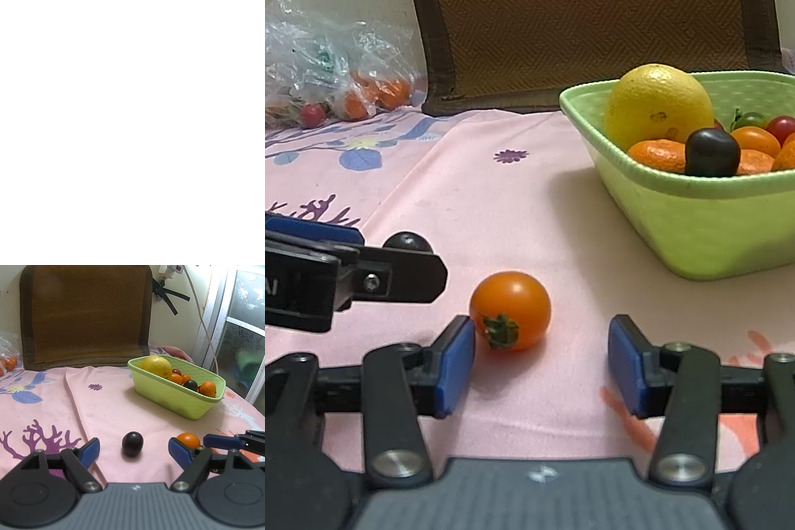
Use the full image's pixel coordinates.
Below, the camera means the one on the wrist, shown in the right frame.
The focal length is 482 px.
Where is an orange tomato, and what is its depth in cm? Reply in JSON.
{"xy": [510, 309], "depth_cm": 15.5}
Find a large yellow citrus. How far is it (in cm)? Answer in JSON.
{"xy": [657, 106], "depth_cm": 24.2}
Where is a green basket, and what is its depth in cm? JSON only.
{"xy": [744, 219], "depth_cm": 16.1}
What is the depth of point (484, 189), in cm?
29.1
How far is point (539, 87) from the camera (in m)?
0.480
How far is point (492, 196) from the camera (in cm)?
28.0
